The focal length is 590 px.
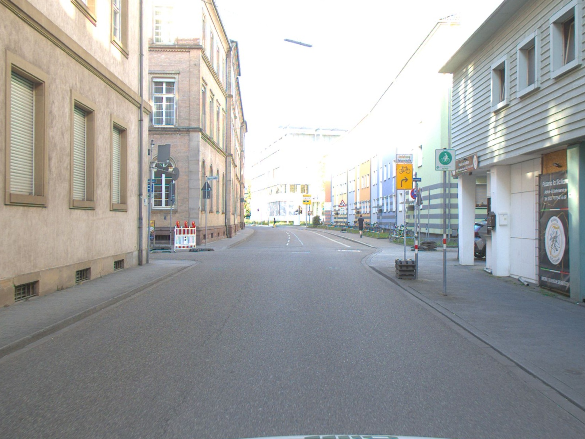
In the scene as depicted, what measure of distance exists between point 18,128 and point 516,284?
37.8 ft

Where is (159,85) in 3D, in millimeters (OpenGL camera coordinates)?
(-7215, 6927, -32475)

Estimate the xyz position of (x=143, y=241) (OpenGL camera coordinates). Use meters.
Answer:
(-4.64, -0.64, -18.63)

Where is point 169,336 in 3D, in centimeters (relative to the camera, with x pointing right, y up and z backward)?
(-177, -161, -862)

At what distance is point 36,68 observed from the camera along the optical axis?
1089 centimetres

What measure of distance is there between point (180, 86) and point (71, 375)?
26856 millimetres

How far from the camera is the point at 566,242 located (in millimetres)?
12317

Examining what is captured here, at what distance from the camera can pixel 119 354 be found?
7.73 meters

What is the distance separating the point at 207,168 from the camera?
114 feet

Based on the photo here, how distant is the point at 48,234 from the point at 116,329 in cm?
316

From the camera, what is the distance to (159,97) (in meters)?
32.1

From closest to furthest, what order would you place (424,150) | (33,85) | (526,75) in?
(33,85) < (526,75) < (424,150)

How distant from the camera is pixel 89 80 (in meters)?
13.8

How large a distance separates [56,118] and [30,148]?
1028 mm

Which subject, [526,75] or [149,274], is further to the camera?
[149,274]

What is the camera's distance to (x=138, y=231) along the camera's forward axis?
18.3 meters

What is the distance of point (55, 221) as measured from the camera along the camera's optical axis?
38.7ft

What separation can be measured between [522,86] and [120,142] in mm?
10852

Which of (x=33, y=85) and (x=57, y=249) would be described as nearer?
(x=33, y=85)

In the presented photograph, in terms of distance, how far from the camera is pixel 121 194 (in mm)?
17037

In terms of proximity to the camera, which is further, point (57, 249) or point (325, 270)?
point (325, 270)

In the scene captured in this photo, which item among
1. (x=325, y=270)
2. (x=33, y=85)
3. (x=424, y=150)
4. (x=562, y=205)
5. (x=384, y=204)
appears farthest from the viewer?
(x=384, y=204)

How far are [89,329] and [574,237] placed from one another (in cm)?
928
